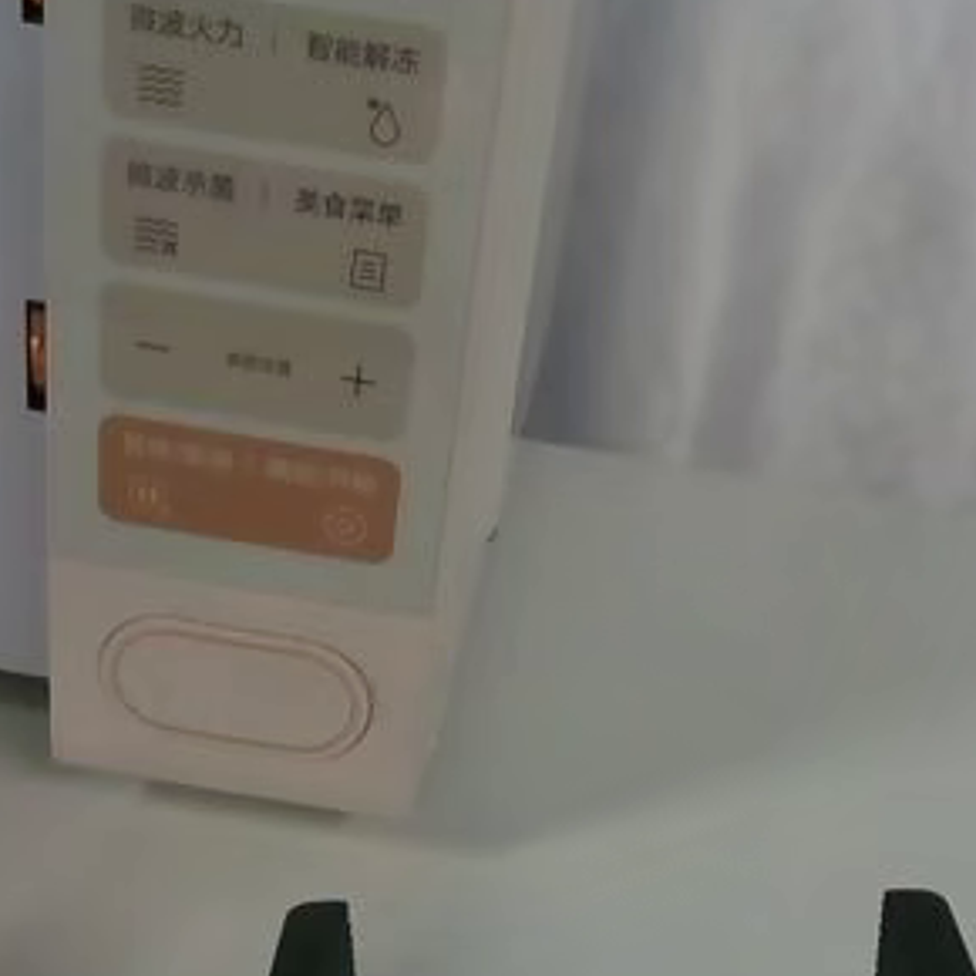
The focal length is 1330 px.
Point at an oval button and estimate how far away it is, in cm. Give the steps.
Position in the image: (244, 684)
Edges: (105, 667), (367, 707)
Size in pixels = sqrt((367 - 105)^2 + (707 - 667)^2) = 265 px
Real size ≈ 5.5 cm
Distance from the camera = focal length * real size / size in pixels = 1330 * 5.5 / 265 = 27.6 cm
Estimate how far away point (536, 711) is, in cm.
35.6
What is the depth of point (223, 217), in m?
0.23
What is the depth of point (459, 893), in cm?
29.1
